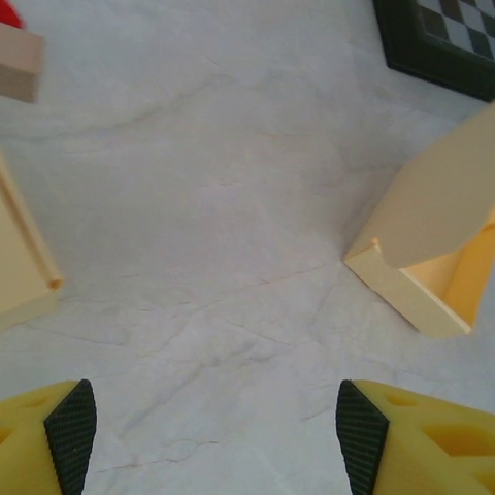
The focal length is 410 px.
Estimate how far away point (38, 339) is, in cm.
22.6
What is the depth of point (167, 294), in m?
0.266
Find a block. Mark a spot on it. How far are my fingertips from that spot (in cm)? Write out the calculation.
Where the fingertips would meet: pixel (215, 402), depth ≈ 9.3 cm
Block: pixel (12, 56), depth ≈ 23.7 cm
Forward = object depth - fingertip depth = 23.7 - 9.3 = 14.4 cm
Right of the fingertips ≈ -11.9 cm
Down from the fingertips ≈ -14.9 cm
Straight-line distance = √(forward² + right² + down²) = √(14.4² + (-11.9)² + (-14.9)²) = 23.9 cm
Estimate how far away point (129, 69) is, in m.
0.306
